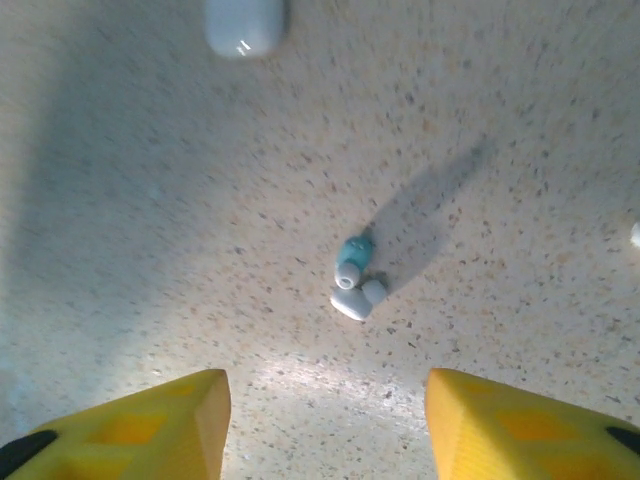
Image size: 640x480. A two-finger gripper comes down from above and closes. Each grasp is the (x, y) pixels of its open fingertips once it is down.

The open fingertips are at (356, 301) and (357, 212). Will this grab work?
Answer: No

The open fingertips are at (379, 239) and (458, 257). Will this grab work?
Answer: No

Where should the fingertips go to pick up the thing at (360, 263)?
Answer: [[315, 252], [401, 263]]

